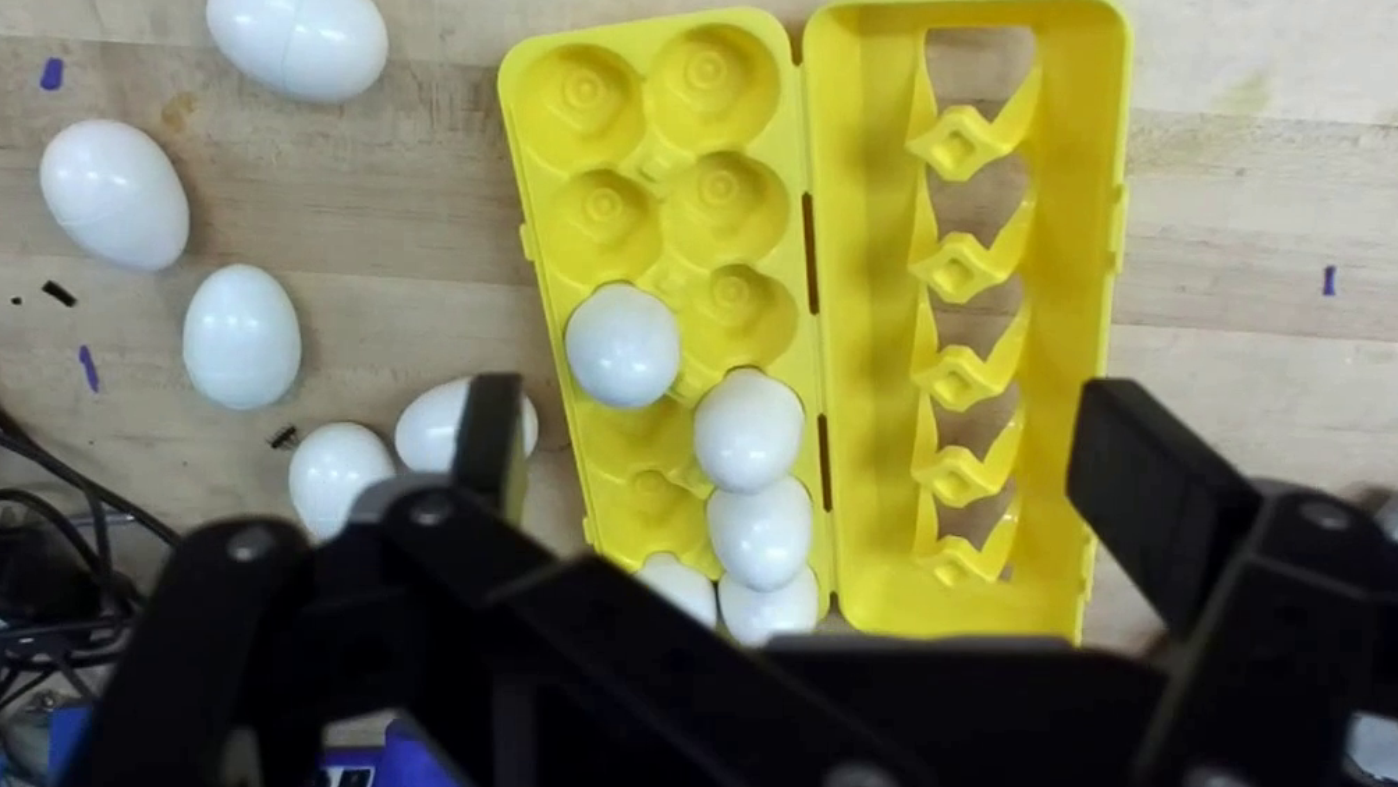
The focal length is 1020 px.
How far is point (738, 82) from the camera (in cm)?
37.3
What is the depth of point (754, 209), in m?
0.40
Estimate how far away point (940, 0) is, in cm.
32.6
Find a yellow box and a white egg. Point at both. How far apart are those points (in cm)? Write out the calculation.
Yellow box: pixel (724, 165), depth ≈ 39.4 cm
White egg: pixel (242, 329), depth ≈ 40.2 cm
Difference across the image ≈ 19.9 cm
Depth difference = 40.2 - 39.4 = 0.8 cm
Distance = √(difference across the image² + depth difference²) = √(19.9² + 0.8²) = 19.9 cm
